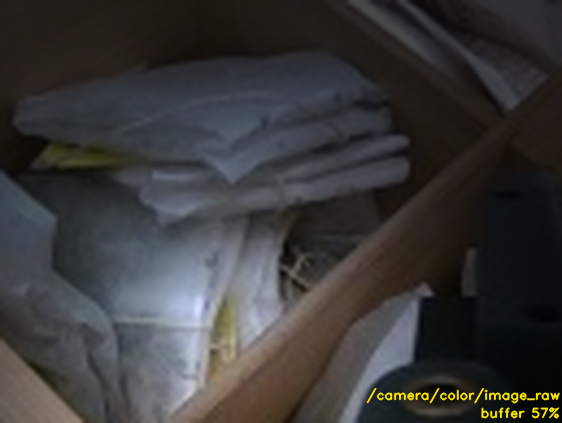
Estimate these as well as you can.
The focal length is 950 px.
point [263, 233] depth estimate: 14.9cm
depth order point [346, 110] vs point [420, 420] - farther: point [346, 110]
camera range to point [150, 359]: 14.3cm
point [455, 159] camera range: 14.4cm
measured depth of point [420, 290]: 13.5cm
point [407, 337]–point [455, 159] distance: 3.1cm
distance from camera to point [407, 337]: 12.8cm
